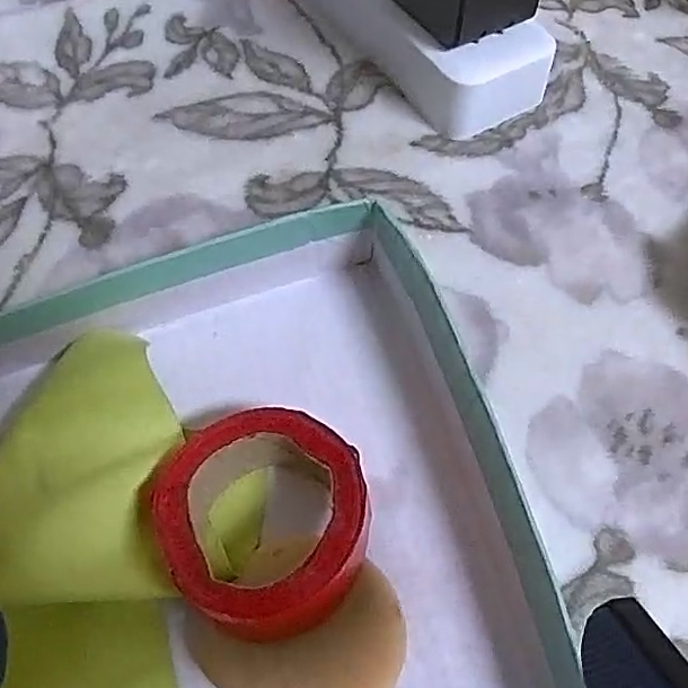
For a person standing where the camera is and facing the same way, which hand, left or right, is farther from the red tape roll?

right

Trimming a strip off just one side edge, which side, left or right, would you crop to cut out the red tape roll but keep the white power strip?

left

If a printed copy of the photo were rotated by 180 degrees twice, where would the teal-rimmed box at (x=103, y=300) be, left or right?

left

If the camera turned away from the teal-rimmed box at (x=103, y=300) by mistake, from which edge of the view would the teal-rimmed box at (x=103, y=300) leave, left or right?

left

